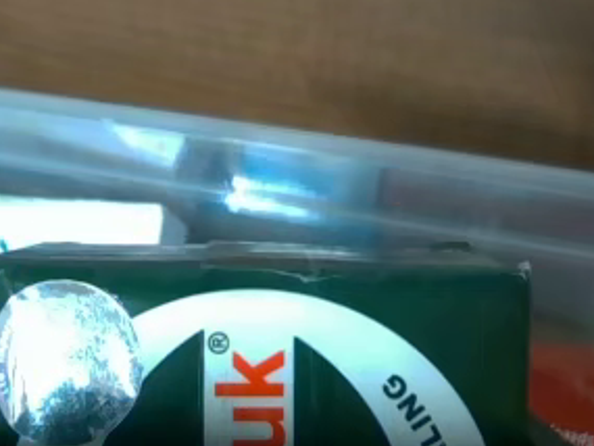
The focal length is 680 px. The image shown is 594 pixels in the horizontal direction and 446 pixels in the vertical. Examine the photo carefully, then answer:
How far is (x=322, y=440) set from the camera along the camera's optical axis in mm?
75

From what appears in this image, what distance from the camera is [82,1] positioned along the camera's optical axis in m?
0.281

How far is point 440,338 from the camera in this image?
0.250ft

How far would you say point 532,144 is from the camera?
23.9 centimetres

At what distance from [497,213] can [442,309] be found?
0.546 feet

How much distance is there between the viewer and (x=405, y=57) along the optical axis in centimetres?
25.5

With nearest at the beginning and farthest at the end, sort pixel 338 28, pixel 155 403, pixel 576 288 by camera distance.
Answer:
pixel 155 403
pixel 576 288
pixel 338 28

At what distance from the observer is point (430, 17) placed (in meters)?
0.258

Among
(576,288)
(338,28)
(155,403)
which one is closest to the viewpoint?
(155,403)

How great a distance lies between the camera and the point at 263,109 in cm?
25.6

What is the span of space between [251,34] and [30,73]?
0.094m

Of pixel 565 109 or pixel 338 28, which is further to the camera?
pixel 338 28

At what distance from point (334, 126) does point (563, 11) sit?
0.095 m

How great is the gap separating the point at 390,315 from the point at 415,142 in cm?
17.6

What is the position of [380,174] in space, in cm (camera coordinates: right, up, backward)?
(2.9, 1.7, -24.0)

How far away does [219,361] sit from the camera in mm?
74

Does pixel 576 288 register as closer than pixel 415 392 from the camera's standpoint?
No

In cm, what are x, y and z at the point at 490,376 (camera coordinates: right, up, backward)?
(2.1, -1.7, -7.7)

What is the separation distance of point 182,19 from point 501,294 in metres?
0.226

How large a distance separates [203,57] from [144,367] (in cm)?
21.0

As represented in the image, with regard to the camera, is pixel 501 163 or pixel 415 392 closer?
pixel 415 392

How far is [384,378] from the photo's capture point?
7.5 cm

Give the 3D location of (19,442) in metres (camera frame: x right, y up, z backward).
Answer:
(-0.030, -0.024, -0.073)
